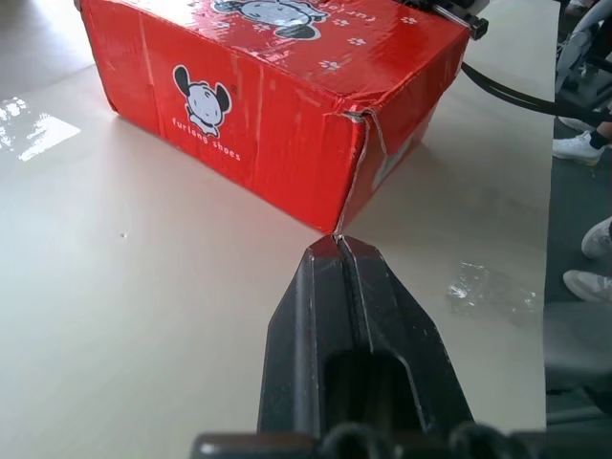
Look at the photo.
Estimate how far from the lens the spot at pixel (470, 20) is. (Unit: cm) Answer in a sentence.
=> I'd say 24cm.
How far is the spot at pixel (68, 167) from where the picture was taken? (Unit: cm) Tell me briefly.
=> 22cm.
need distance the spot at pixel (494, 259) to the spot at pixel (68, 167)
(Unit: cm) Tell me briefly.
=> Just about 26cm.
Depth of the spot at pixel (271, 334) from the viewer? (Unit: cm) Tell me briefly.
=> Roughly 7cm from the viewpoint.
